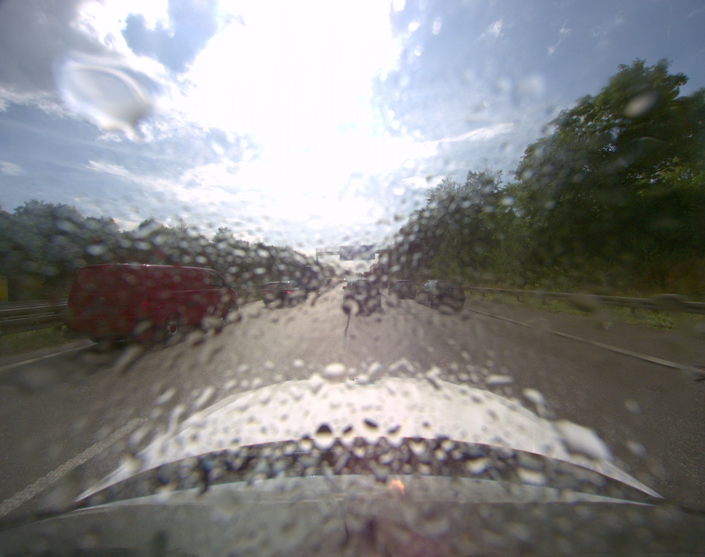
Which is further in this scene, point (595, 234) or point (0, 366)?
point (595, 234)

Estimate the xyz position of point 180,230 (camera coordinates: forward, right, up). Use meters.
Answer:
(77.60, -52.09, 13.46)

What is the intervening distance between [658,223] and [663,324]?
10214 mm

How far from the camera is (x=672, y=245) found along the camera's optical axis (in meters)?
12.9

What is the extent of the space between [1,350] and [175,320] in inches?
119

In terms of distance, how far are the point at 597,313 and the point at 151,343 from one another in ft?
46.0

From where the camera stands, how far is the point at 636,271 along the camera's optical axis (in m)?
13.2

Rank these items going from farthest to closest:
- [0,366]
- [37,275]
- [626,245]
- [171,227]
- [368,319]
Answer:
[171,227] > [37,275] > [626,245] > [368,319] > [0,366]

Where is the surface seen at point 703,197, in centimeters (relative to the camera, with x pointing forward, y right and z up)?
(1128, 1479, 334)

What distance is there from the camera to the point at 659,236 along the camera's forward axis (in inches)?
523

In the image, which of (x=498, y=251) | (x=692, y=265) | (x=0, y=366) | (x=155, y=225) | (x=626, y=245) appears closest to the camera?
(x=0, y=366)

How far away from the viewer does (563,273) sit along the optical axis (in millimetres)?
16259

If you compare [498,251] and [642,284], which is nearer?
[642,284]

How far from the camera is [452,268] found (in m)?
38.8

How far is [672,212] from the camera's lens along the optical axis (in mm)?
13621

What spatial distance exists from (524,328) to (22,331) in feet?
41.1

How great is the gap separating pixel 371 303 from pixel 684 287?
12.5 m

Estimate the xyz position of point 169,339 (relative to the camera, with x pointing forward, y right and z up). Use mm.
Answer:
(6381, -4555, -1504)

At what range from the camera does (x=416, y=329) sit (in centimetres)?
795

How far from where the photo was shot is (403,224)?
6012cm

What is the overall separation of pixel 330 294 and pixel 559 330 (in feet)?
67.7

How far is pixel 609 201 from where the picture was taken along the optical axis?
54.9 ft

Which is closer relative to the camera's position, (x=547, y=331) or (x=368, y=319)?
(x=547, y=331)
